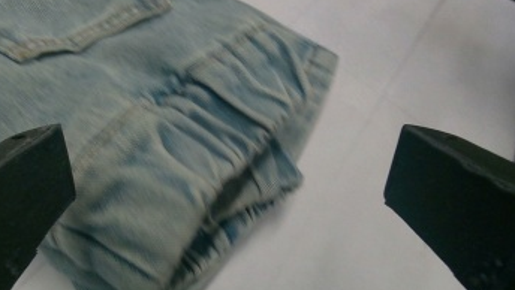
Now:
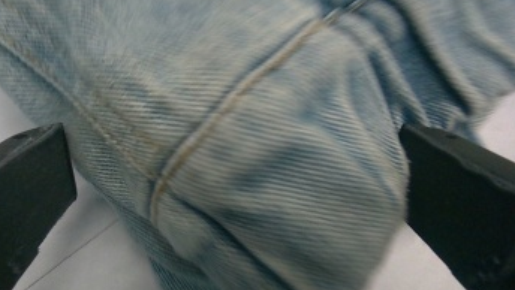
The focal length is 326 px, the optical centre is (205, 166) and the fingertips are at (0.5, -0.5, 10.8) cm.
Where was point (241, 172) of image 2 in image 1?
[92, 201]
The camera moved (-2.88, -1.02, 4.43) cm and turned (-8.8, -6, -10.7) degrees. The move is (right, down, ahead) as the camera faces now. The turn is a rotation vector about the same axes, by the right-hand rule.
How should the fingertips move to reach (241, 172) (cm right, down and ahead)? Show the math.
Match in image 1: (92, 201)
Lens distortion: small
With the camera's turn undone = (92, 201) rotated by (8.8, 6, 10.7) degrees = (129, 133)
Disparity in x = 129 - 241 = -112 px
Pixels from centre = 129 - 205 = -76 px
Depth = (focal length * move right - pixels from centre * move ahead) / disparity = (326 * (-2.88) - (-76) * 4.43) / (-112) = (-938.88 - (-336.68)) / (-112) = -602.2 / (-112) = 5.4 cm
Right of the camera = (x - centre x) * depth / focal length = (241 - 205) * 5.4 / 326 = 0.6 cm
Down from the camera = (y - centre y) * depth / focal length = (172 - 166) * 5.4 / 326 = 0.1 cm
From the fingertips = (right, down, depth) - fingertips = (0.6, 0.1, 5.4) - (0.5, -0.5, 10.8) = (0.1, 0.6, -5.4) cm
Between the fingers? no
